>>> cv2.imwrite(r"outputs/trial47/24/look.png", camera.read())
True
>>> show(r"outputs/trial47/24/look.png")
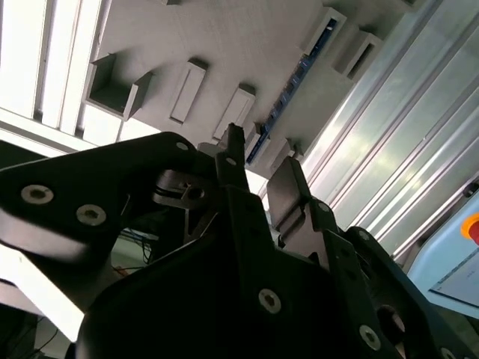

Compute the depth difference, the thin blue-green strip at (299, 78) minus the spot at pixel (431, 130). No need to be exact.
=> -5 cm
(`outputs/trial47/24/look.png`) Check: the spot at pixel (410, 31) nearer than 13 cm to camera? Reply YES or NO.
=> NO
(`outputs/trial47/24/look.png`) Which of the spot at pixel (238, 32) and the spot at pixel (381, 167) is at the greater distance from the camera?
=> the spot at pixel (381, 167)
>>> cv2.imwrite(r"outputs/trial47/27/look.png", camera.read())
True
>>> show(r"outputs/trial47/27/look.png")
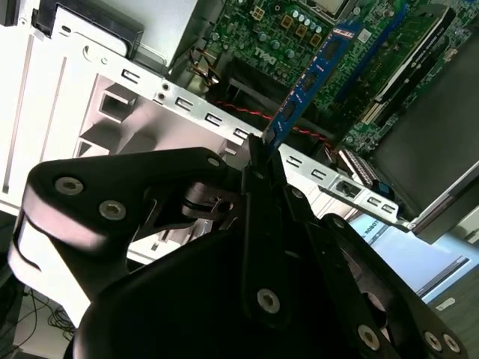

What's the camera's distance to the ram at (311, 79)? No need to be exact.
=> 14 cm
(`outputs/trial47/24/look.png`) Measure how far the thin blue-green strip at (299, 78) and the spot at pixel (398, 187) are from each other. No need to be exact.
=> 18 cm
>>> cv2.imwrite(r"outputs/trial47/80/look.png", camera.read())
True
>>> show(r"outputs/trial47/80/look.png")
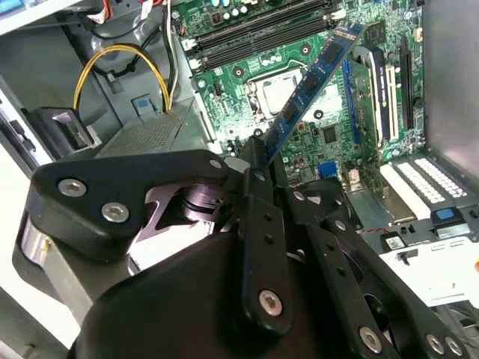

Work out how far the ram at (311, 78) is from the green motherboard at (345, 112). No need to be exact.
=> 22 cm
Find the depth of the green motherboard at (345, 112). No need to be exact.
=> 35 cm
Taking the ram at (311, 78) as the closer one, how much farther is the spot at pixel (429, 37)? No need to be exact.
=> 15 cm
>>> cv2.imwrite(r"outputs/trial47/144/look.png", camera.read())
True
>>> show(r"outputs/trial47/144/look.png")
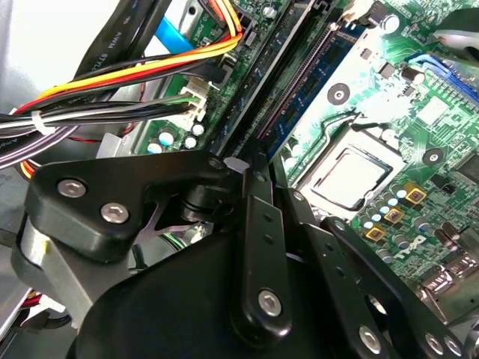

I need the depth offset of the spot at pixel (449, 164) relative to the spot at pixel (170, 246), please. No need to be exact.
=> -4 cm
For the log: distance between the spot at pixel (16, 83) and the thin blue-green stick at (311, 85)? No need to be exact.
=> 17 cm
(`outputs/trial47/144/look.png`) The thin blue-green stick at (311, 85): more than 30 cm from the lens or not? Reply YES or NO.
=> NO
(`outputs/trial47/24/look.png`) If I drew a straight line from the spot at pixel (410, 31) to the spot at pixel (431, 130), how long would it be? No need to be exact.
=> 10 cm
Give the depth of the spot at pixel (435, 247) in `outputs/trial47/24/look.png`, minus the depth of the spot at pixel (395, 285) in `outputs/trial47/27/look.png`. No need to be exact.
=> 23 cm
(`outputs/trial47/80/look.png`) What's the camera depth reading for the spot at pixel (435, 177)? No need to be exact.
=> 33 cm
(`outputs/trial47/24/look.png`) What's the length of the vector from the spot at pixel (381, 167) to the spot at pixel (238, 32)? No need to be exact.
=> 20 cm
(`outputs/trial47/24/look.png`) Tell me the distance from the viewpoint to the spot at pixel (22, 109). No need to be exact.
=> 28 cm
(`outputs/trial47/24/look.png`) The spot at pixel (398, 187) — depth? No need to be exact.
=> 32 cm
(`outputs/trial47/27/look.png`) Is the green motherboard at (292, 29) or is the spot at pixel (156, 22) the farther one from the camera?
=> the green motherboard at (292, 29)
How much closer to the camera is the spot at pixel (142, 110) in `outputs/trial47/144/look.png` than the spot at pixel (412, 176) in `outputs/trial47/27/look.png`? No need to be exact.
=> 19 cm
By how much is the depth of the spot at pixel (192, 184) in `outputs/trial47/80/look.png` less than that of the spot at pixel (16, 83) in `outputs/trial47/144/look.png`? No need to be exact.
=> 6 cm
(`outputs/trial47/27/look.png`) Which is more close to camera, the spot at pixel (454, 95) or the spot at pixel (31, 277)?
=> the spot at pixel (31, 277)
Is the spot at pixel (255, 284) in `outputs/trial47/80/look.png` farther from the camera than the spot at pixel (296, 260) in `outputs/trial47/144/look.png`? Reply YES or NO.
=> NO
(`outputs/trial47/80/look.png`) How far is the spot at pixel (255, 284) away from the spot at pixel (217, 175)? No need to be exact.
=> 5 cm
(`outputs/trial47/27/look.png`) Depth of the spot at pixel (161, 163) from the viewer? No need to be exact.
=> 10 cm
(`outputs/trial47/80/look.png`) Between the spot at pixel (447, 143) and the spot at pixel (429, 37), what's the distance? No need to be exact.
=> 11 cm
